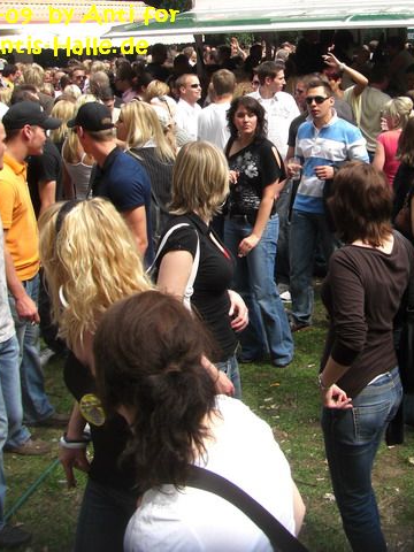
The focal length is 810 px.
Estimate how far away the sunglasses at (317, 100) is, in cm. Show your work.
Endpoints: (306, 99), (329, 98)
True size ≈ 15.6 cm
Size in pixels = √((329 - 306)² + (99 - 98)²) = 23 px
Depth = focal length · true size / size in pixels = 810 · 15.6 / 23 = 549.4 cm
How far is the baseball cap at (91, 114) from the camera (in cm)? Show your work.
Endpoints: (67, 123), (113, 123)
True size ≈ 24.0 cm
Size in pixels = 113 - 67 = 46 px
Depth = focal length · true size / size in pixels = 810 · 24.0 / 46 = 422.6 cm
